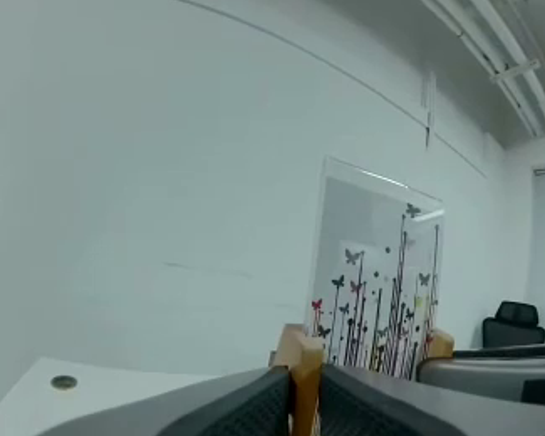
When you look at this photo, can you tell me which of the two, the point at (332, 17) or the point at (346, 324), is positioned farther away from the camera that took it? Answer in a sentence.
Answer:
Measured from the camera, the farther of the point at (332, 17) and the point at (346, 324) is the point at (332, 17).
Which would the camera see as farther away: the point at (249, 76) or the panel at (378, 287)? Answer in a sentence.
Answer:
Of the point at (249, 76) and the panel at (378, 287), the more remote from the camera is the point at (249, 76).
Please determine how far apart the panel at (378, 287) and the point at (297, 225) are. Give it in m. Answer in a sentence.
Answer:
The direct distance between the panel at (378, 287) and the point at (297, 225) works out to 0.942 metres.
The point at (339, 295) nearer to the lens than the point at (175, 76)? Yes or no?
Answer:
Yes
